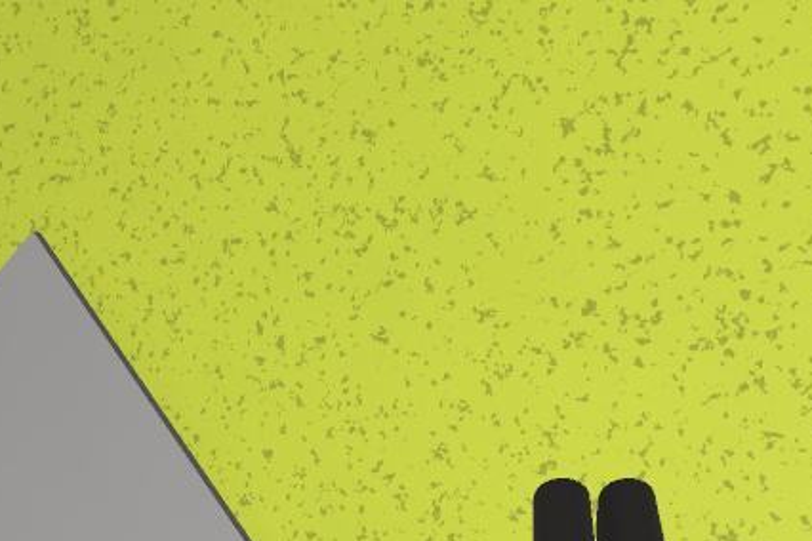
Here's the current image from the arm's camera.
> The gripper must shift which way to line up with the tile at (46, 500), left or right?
left
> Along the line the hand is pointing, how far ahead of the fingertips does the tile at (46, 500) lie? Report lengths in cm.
6.0
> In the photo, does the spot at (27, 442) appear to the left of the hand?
yep
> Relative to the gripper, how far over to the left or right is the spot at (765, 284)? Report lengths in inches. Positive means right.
+1.2
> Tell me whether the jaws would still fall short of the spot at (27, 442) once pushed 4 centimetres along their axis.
yep
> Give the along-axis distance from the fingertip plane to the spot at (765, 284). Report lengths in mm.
47
